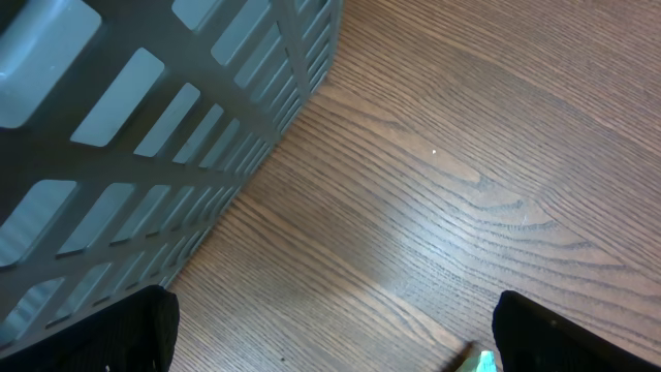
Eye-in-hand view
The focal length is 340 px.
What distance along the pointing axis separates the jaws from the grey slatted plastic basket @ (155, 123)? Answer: 38 millimeters.
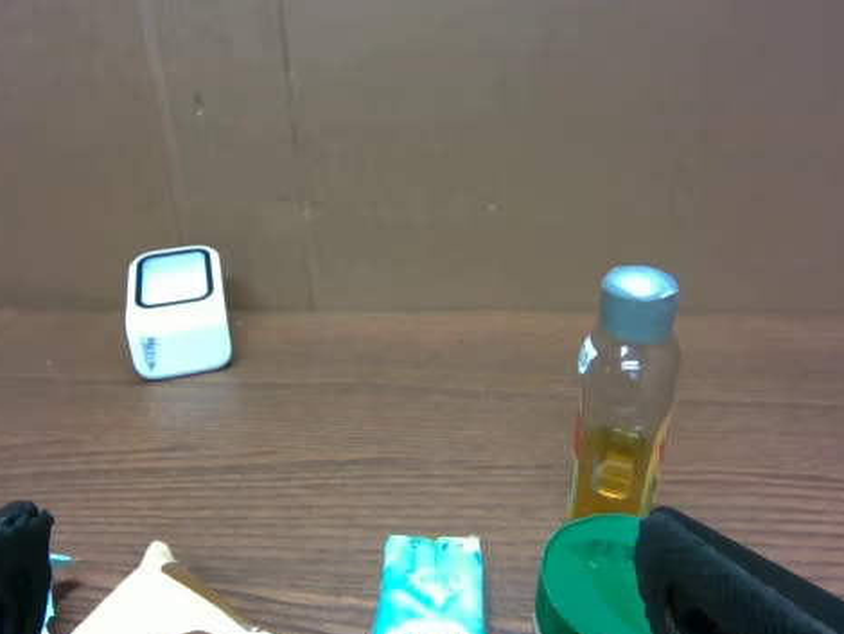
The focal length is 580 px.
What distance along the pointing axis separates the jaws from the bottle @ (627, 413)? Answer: 153 millimeters.
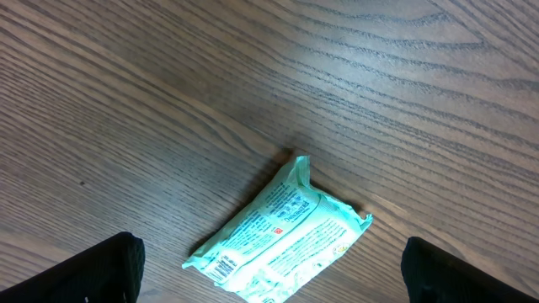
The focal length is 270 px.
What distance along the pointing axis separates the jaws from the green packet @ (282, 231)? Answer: 69 millimeters.
